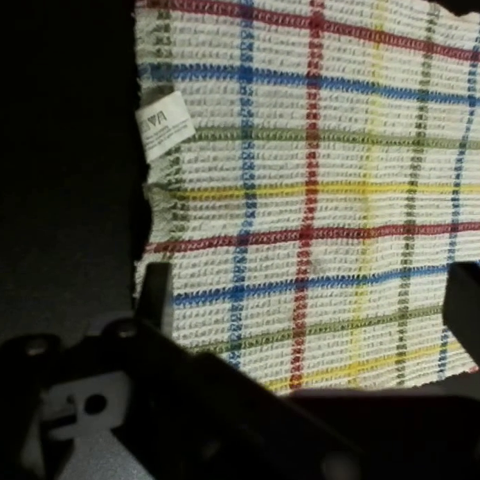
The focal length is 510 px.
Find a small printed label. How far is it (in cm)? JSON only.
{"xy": [165, 125], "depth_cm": 23.1}
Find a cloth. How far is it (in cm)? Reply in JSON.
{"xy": [339, 194], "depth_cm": 28.9}
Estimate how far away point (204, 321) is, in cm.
26.0
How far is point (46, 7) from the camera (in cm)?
20.8
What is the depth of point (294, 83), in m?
0.266
